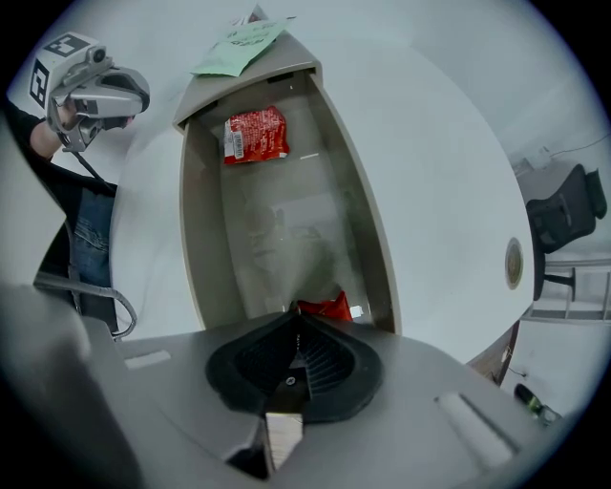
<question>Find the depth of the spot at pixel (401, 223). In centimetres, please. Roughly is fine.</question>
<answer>11 centimeters</answer>
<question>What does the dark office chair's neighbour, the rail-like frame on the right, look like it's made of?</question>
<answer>Probably metal</answer>
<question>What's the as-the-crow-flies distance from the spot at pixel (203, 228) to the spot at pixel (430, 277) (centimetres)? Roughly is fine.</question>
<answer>20 centimeters</answer>
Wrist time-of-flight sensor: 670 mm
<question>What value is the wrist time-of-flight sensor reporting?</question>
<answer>670 mm</answer>
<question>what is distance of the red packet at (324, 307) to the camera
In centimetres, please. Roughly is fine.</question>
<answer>12 centimeters</answer>
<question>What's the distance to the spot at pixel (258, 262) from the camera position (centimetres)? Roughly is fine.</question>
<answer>13 centimeters</answer>
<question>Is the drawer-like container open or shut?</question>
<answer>It is open, so you can see inside it.</answer>
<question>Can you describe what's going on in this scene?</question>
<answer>A wide fisheye view looks down on a white table with an open, drawer-like container holding red packets, and a pale green packet rests at its far end. A person on the left holds a grey device with black-and-white square markers on it. A dark office chair stands off to the right.</answer>
